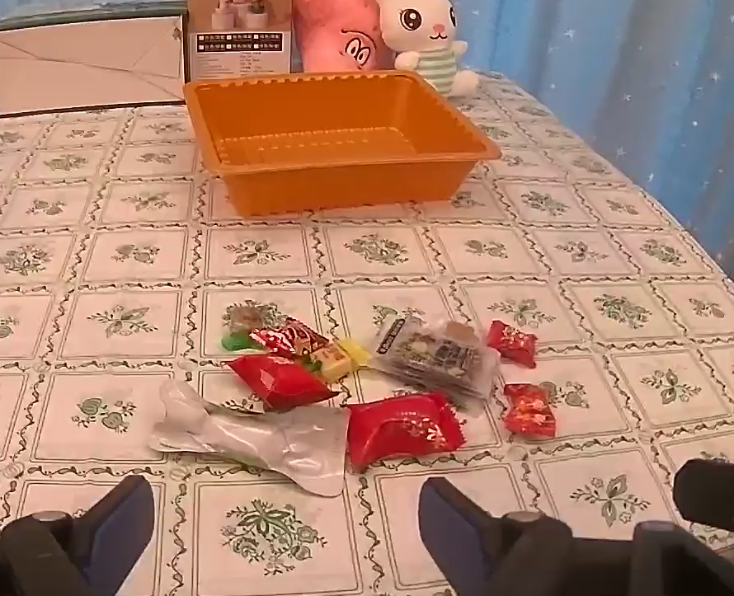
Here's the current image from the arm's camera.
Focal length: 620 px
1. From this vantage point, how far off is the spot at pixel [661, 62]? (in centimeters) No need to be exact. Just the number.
98
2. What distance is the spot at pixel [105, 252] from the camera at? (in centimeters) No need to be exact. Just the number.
48
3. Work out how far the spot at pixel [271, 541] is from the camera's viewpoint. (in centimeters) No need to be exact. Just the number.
30
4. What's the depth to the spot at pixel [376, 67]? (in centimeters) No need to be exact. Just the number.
81
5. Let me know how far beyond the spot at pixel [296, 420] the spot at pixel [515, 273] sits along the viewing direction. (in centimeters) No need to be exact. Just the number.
18
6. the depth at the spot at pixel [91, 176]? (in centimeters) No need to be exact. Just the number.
58
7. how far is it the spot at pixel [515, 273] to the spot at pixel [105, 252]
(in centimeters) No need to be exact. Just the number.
35
